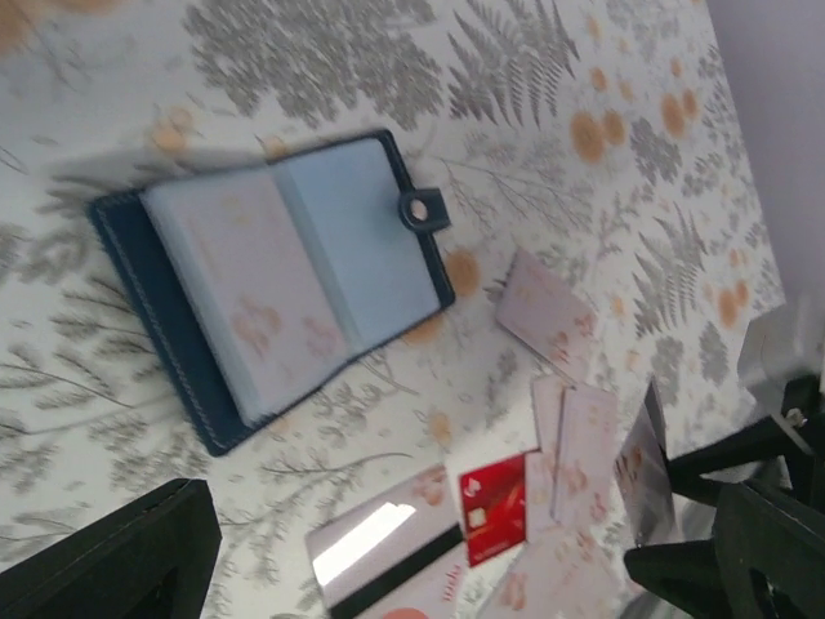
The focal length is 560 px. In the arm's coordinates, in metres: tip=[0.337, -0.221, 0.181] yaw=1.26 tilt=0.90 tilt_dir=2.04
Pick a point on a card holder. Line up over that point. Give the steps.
Card holder: pixel (119, 216)
Where the gripper would land: (203, 446)
Error right in the picture ~ -0.034 m
Error up in the picture ~ 0.080 m
Picture right, in the arm's axes = (cos(yaw), sin(yaw)) = (cos(1.26), sin(1.26)) = (0.306, 0.952)
Picture up, in the arm's axes = (-sin(yaw), cos(yaw)) = (-0.952, 0.306)
Move = error right * picture right + error up * picture up = -0.034 * (0.306, 0.952) + 0.080 * (-0.952, 0.306) = (-0.087, -0.008) m
New position = tip + move = (0.337, -0.221) + (-0.087, -0.008) = (0.250, -0.229) m
Length of the move = sqrt((-0.087)**2 + (-0.008)**2) = 0.087 m
Lined up to begin with (within 0.02 m)? 0.087 >= 0.02, so no
